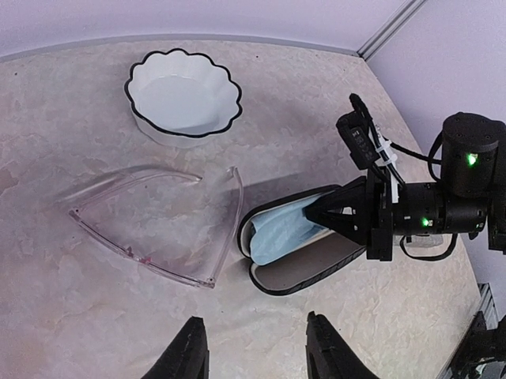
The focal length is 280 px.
Left/right offset of the white bowl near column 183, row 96 with respect to the end effector?
Options: left 9.1 centimetres | right 9.1 centimetres
left 9.1 centimetres
Left/right offset of the black case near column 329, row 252 with respect to the end effector?
Options: left 8.6 centimetres | right 8.6 centimetres
right 8.6 centimetres
Distance the end effector must still advance to come level with the white bowl?
Options: 29.8 centimetres | 16.4 centimetres
29.8 centimetres
how about the white bowl, up or down from the tool axis in the gripper cam?
Options: down | up
up
how far forward along the gripper's pointing direction is the black case relative to the finger tips
Options: 18.2 centimetres | 27.6 centimetres
18.2 centimetres
